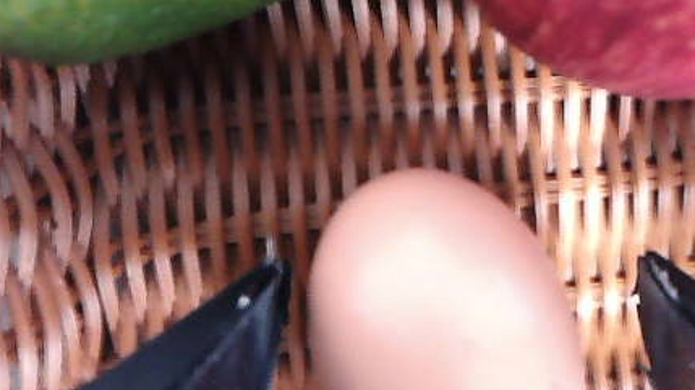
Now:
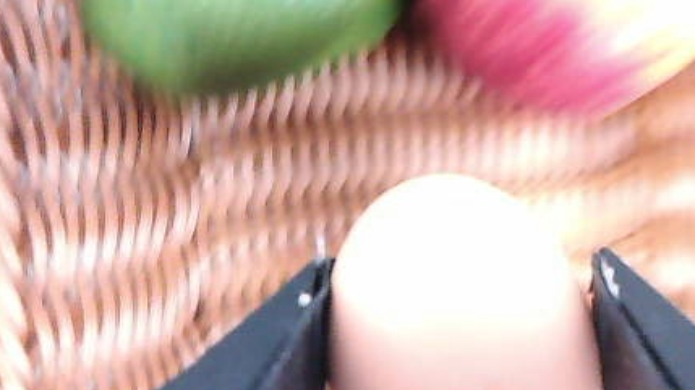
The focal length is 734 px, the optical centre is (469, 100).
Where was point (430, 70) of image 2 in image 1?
[435, 15]
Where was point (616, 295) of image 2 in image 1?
on the gripper
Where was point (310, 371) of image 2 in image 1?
on the gripper
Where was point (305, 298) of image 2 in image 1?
on the gripper
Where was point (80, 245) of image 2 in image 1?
out of view
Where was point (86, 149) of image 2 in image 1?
out of view
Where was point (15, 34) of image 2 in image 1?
out of view
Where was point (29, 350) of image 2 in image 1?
out of view
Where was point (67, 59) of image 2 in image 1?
out of view
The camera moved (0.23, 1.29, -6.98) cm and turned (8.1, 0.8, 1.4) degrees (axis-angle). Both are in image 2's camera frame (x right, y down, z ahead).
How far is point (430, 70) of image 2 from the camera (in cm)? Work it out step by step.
Match in image 1: (435, 15)
Lens distortion: small
Without the rotation = (435, 15) rotated by (-8.1, -0.8, -1.4) degrees = (424, 120)
Disparity in y = 120 − 70 = 50 px
Pixels from centre = 120 − 100 = 20 px
Depth = (focal length × move down − pixels from centre × move ahead) ÷ disparity = (734 × 1.29 − 20 × (-6.98)) ÷ 50 = (946.86 − (-139.6)) ÷ 50 = 1086.46 ÷ 50 = 21.7 cm
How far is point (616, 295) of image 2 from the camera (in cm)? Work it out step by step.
Match in image 1: it moves with the camera, so can't triangulate
Depth by eye ≈ 10.8 cm
